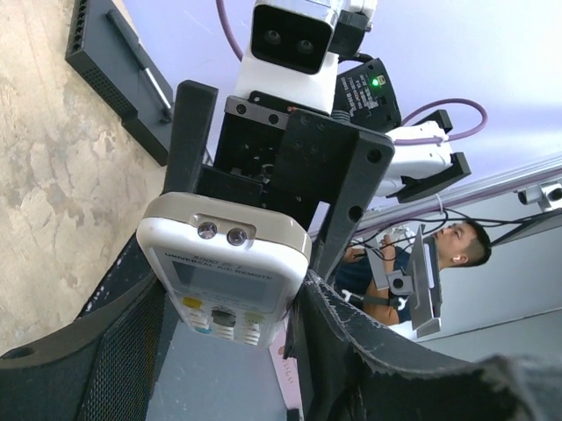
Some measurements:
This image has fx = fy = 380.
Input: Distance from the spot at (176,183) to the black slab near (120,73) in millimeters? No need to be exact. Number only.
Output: 336
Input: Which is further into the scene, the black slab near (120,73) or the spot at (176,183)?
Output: black slab near (120,73)
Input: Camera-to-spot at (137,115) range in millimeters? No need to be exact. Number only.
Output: 472
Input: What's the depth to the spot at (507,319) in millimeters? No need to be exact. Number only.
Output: 2947
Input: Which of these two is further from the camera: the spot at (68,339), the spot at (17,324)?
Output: spot at (17,324)
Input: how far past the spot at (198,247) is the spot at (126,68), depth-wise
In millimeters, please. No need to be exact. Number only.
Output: 380
